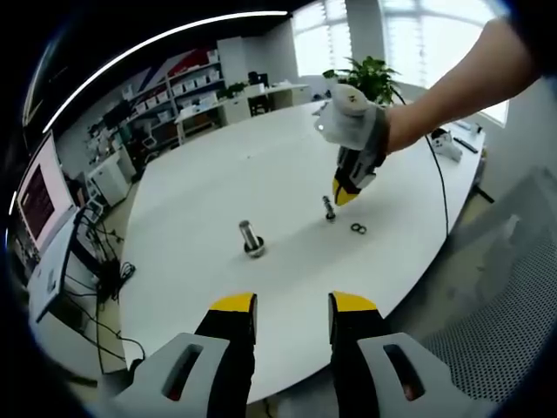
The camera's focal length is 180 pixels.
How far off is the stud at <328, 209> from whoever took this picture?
around 34.1 cm
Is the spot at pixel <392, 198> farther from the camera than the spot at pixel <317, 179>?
no
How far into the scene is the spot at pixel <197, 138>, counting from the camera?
around 95.1 cm
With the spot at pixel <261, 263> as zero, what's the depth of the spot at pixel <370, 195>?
around 8.6 cm
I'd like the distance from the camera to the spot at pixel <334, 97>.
around 16.5 cm
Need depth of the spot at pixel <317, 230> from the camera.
around 33.4 cm
